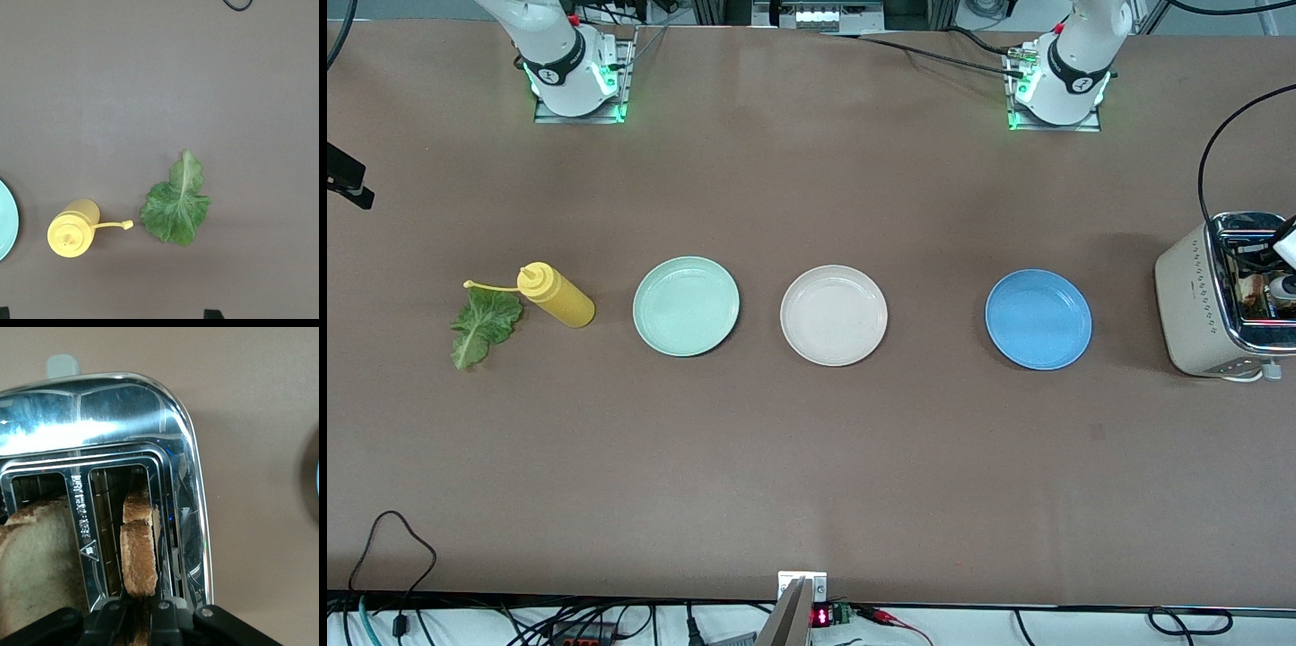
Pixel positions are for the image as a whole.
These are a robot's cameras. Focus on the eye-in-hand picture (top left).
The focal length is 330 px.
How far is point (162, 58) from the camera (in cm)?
57.7
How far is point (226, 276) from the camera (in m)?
0.628
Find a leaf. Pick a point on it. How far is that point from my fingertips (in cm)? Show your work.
Where the fingertips would meet: pixel (109, 317), depth ≈ 16.4 cm
Leaf: pixel (175, 206), depth ≈ 59.4 cm
Forward = object depth − fingertip depth = 59.4 − 16.4 = 43.0 cm
Right of the fingertips ≈ 9.1 cm
Down from the fingertips ≈ -4.5 cm
Distance = √(forward² + right² + down²) = √(43.0² + 9.1² + (-4.5)²) = 44.2 cm
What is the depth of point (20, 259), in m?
0.630
